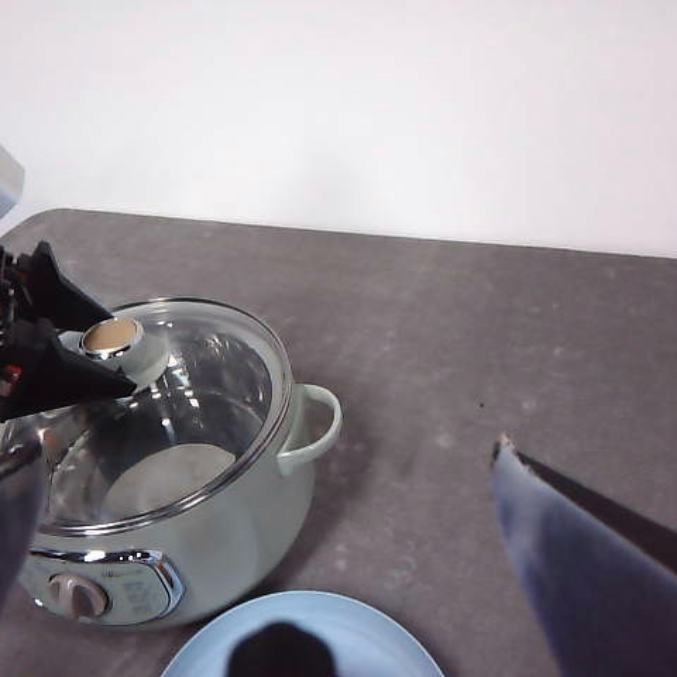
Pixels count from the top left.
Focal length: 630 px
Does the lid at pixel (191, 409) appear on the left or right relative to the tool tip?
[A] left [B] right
[A]
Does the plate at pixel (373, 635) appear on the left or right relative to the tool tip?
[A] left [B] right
[B]
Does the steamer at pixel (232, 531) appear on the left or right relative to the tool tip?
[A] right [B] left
[B]
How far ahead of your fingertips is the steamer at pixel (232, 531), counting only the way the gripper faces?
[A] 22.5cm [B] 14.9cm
[A]
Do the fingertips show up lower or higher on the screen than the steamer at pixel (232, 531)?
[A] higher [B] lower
[A]
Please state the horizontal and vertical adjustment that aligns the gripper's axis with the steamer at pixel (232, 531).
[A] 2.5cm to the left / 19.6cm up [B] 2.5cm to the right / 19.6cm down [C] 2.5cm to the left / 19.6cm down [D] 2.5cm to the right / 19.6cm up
[C]
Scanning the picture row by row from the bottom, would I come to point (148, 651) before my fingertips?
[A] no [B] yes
[B]
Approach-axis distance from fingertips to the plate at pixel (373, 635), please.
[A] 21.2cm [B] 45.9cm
[A]
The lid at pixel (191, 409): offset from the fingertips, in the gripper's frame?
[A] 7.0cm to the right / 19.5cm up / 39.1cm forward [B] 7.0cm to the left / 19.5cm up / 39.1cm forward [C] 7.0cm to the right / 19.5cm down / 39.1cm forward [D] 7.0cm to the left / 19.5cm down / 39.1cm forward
[D]
